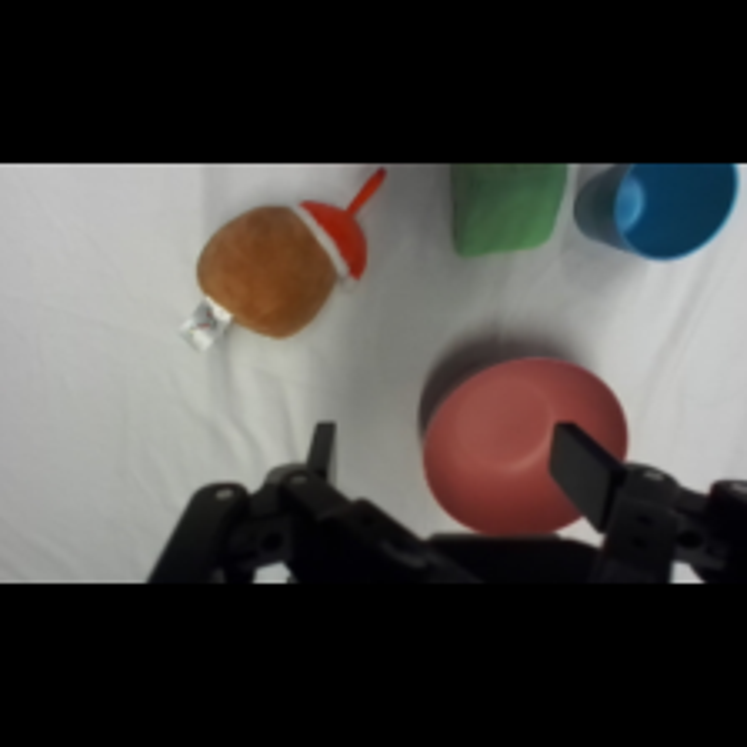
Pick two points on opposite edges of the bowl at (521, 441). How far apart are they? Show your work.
Physical size ≈ 18.4 cm
Opposite edges: (460, 522), (581, 367)
Apparent size = √((581 - 460)² + (522 - 367)²) = 197 px
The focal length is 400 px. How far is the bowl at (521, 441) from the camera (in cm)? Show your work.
Depth = focal length · physical size / apparent size = 400 · 18.4 / 197 = 37.4 cm
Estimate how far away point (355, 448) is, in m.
0.43
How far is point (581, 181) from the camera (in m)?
0.34
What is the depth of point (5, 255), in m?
0.37
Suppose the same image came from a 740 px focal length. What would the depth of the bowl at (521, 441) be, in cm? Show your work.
Depth = focal length · physical size / apparent size = 740 · 18.4 / 197 = 69.1 cm
